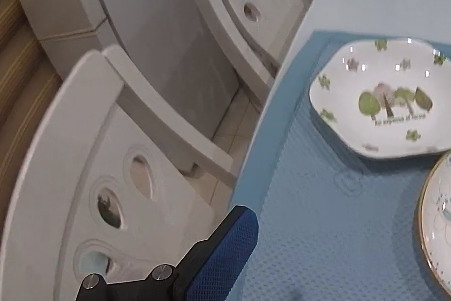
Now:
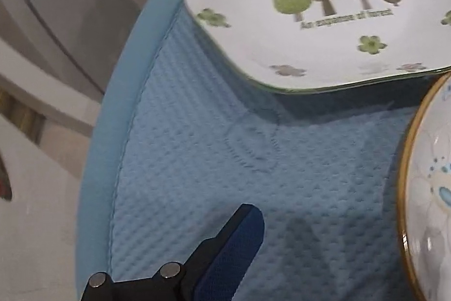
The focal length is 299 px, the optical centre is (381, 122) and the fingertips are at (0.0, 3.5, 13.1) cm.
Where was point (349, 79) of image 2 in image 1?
[400, 154]
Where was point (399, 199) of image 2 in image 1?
[418, 212]
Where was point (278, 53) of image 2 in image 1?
[364, 138]
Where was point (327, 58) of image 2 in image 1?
[389, 142]
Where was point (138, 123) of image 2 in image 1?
[279, 167]
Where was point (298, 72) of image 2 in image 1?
[375, 148]
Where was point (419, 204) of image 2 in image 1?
[429, 216]
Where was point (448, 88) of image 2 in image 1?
[449, 159]
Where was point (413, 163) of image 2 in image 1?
[427, 195]
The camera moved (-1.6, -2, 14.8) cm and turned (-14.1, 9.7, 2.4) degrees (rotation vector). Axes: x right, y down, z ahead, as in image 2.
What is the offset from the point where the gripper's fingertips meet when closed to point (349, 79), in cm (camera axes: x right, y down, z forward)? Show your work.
In image 1: (400, 154)
Lens distortion: small
Corrected for the turn = (400, 154) rotated by (14.1, -9.7, -2.4) degrees = (349, 80)
Disparity in y = 80 - 79 = 1 px, too small to triangulate
Depth by eye: about 13.4 cm
Right of the camera = (x - centre x) * depth / focal length = (349 - 381) * 13.4 / 299 = -1.4 cm
Down from the camera = (y - centre y) * depth / focal length = (79 - 122) * 13.4 / 299 = -1.9 cm
Offset = (right, down, depth) - fingertips = (-1.4, -1.9, 13.4) - (0.0, 3.5, 13.1) = (-1.4, -5.4, 0.3) cm
Is that point where the fingertips would close? no
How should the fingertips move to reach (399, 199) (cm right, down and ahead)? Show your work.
In image 1: (418, 212)
Lens distortion: too large to triangulate
Depth by eye: about 11.8 cm
Right of the camera = (x - centre x) * depth / focal length = (399 - 381) * 11.8 / 299 = 0.7 cm
Down from the camera = (y - centre y) * depth / focal length = (199 - 122) * 11.8 / 299 = 3.0 cm
Offset = (right, down, depth) - fingertips = (0.7, 3.0, 11.8) - (0.0, 3.5, 13.1) = (0.7, -0.5, -1.3) cm
Is that point where the fingertips would close? yes
